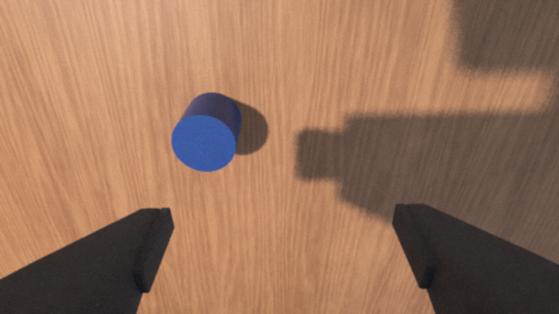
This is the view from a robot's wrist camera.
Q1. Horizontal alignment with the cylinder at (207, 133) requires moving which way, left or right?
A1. left

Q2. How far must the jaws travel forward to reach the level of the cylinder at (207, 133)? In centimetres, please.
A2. 7.0

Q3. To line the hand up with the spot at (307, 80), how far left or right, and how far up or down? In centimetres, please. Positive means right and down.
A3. (1.4, -0.5)

